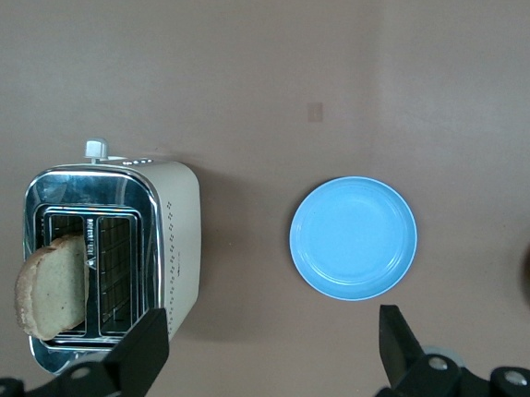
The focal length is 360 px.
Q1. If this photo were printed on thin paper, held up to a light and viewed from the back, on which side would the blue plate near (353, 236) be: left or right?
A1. left

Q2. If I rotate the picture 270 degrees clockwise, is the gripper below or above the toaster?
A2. above

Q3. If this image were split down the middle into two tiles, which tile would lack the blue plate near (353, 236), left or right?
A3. left

